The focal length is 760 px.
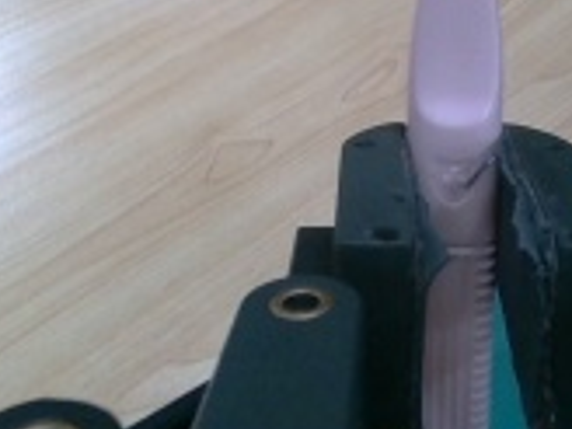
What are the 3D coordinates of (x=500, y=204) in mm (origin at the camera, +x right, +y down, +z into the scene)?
(28, -1, 96)

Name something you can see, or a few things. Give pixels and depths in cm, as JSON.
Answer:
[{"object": "pink toothbrush", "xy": [458, 8], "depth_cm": 8.6}]

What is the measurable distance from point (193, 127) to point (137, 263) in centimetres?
6.5

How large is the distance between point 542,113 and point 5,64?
0.726ft

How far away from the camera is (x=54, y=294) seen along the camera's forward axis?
10.10 inches

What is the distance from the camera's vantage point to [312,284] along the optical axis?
0.080m

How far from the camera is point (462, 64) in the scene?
0.088m

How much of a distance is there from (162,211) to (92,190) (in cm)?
2.7

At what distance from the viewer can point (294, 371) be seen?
0.221 feet

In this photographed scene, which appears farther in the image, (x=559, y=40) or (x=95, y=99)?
(x=559, y=40)

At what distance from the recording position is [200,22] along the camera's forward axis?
345mm

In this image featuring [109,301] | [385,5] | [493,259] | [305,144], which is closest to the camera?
[493,259]

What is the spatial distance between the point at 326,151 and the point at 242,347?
0.750ft

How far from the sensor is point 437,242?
3.81 inches

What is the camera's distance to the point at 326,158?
29.3 centimetres

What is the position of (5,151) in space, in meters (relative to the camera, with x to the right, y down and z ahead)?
(-0.101, -0.023, 0.295)

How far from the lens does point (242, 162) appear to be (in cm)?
29.2

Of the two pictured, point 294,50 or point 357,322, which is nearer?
point 357,322
